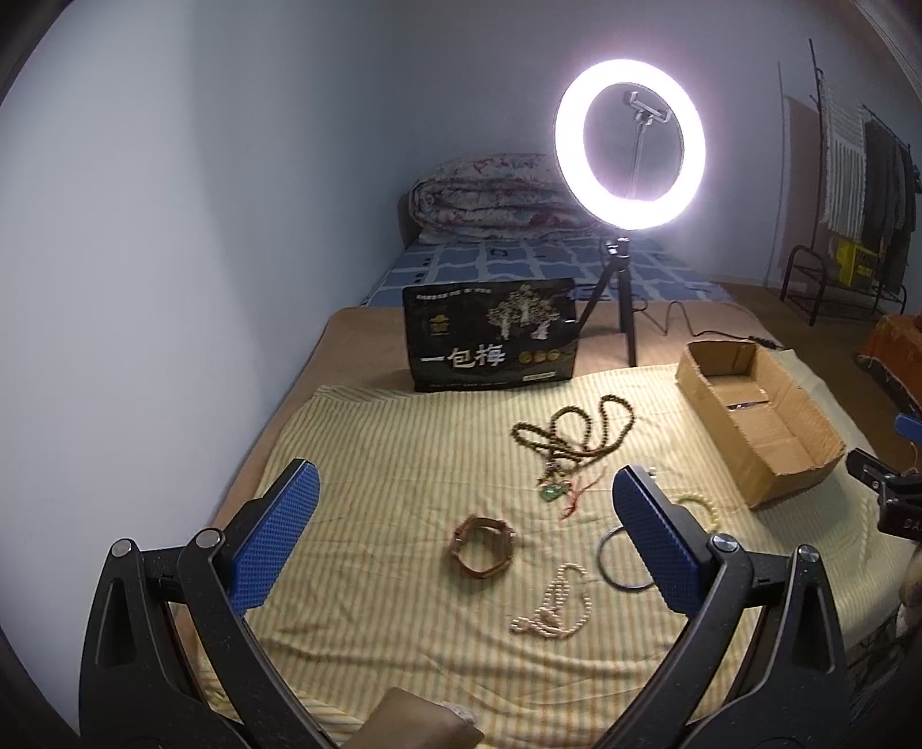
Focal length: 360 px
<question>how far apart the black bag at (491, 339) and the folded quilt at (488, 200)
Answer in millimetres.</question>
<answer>about 904 mm</answer>
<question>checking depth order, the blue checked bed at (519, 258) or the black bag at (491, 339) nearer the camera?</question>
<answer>the black bag</answer>
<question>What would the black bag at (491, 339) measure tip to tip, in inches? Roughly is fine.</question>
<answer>about 9 in</answer>
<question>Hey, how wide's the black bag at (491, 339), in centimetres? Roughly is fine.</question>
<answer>about 15 cm</answer>
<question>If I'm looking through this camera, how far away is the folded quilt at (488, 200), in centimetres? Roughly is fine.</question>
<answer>about 119 cm</answer>
